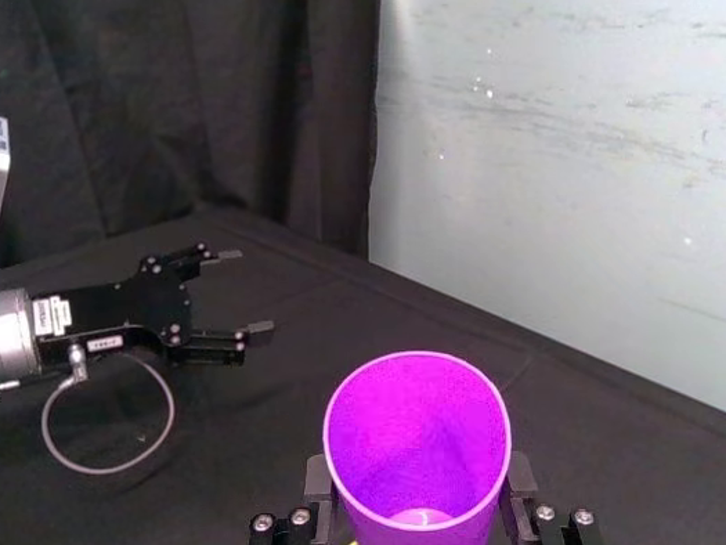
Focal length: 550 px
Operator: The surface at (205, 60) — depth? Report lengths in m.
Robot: 0.789 m
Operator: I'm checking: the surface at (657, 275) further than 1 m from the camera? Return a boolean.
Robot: False
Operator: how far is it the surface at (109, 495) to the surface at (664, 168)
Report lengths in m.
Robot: 0.689 m
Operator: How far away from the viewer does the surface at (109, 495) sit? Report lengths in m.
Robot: 0.385 m
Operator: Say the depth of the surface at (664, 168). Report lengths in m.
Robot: 0.669 m
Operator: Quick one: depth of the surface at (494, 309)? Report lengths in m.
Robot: 0.942 m
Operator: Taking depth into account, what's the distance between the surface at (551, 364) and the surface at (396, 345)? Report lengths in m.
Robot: 0.153 m
